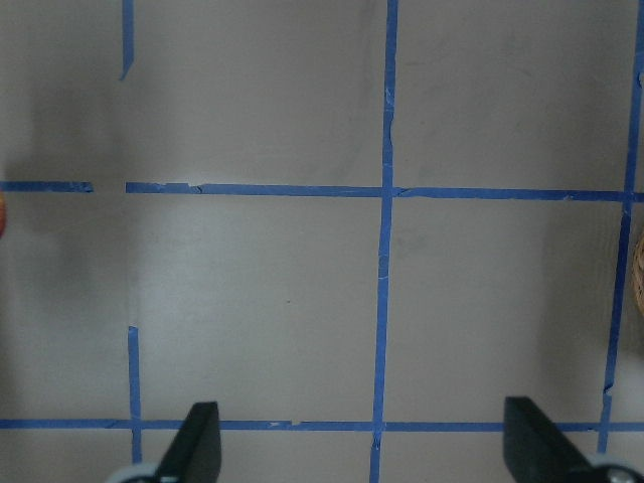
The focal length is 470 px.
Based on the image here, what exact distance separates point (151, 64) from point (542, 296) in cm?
43.6

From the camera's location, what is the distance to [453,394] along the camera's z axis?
0.477 m

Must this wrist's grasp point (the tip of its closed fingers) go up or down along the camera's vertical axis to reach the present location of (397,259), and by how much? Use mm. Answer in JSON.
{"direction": "up", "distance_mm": 40}

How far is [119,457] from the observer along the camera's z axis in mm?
478

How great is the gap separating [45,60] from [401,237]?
14.58 inches

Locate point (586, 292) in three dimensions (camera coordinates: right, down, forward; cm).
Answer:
(26.1, 5.1, 46.5)

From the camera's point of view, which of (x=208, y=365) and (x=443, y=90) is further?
(x=208, y=365)

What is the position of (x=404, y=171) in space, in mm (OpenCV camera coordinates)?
(76, -67, 447)

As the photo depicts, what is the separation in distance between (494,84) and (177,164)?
1.007ft

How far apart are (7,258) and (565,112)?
21.73 inches

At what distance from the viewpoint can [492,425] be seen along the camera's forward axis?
48.2cm

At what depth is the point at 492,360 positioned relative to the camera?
1.551 ft

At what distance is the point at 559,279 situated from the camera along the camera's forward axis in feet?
1.519

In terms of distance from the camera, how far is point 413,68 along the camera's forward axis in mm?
435

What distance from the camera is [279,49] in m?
0.430

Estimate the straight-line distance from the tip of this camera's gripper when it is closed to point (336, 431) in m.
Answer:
0.347

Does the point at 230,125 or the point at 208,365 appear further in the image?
the point at 208,365

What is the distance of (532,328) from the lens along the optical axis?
1.539 ft

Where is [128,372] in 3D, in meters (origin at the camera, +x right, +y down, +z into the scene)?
(-0.196, 0.131, 0.467)

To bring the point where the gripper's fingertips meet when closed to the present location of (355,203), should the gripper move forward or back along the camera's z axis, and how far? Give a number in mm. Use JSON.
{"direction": "forward", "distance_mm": 290}

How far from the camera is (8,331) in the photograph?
1.509 ft

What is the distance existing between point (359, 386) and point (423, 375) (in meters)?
0.065

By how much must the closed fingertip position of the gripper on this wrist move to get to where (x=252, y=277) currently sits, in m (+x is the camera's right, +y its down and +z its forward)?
(-0.082, -0.023, 0.297)

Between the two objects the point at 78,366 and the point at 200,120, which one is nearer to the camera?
the point at 200,120

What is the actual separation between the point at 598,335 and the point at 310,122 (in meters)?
0.358
